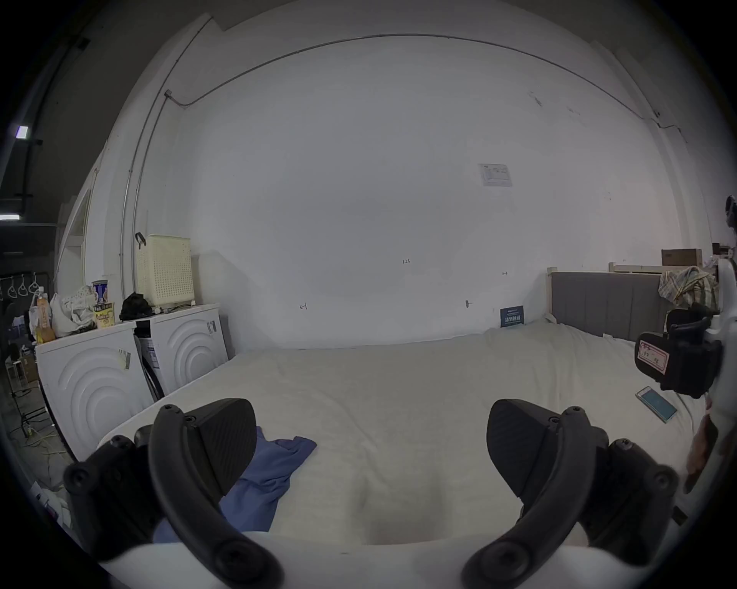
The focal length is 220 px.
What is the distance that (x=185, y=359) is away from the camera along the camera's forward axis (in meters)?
0.882

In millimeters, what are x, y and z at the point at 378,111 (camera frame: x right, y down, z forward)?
(66, -1246, 1146)

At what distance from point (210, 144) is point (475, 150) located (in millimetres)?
2140

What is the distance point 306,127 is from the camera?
1.204m

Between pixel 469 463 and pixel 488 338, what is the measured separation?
2.731 ft

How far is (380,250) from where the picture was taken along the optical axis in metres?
1.235

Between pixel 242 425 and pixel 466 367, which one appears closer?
pixel 242 425

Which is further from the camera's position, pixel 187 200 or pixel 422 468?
pixel 187 200

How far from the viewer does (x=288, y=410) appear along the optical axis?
589 mm

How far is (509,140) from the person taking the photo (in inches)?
42.22

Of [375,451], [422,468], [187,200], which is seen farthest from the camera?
[187,200]

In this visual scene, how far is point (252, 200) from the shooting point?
4.234 feet

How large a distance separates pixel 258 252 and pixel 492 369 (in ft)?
4.748

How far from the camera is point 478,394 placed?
1.860ft

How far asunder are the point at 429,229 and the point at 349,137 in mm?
807

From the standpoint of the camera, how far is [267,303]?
52.55 inches

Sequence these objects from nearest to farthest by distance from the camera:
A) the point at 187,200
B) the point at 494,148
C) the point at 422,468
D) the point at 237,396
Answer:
the point at 422,468
the point at 237,396
the point at 494,148
the point at 187,200

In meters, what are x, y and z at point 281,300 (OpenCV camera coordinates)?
(-0.552, 0.037, 1.322)

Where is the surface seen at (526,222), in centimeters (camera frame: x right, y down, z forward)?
(101.0, -46.9, 112.4)

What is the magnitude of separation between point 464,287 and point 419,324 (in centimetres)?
34.6

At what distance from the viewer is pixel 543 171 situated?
1.065m

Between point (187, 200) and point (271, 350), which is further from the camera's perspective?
point (187, 200)

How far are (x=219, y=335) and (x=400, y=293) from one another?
3.925 ft
